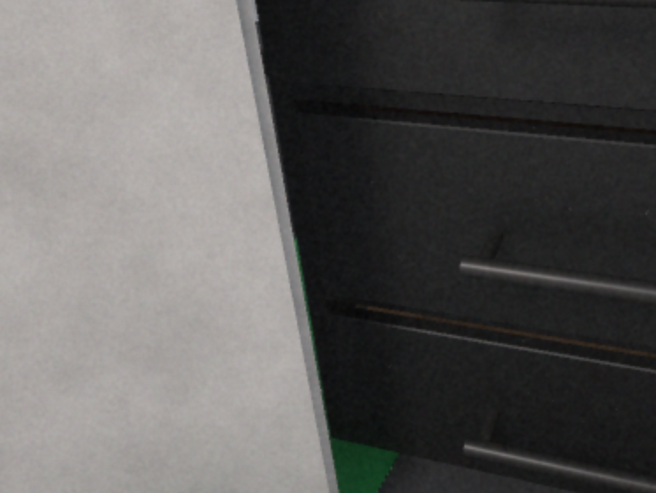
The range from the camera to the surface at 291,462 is 0.42 metres.
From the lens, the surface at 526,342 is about 0.43 metres away.
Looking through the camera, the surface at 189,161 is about 0.31 metres away.
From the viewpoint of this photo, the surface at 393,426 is 0.51 metres away.
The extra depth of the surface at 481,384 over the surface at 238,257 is 0.11 metres.
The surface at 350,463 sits 0.54 metres from the camera.
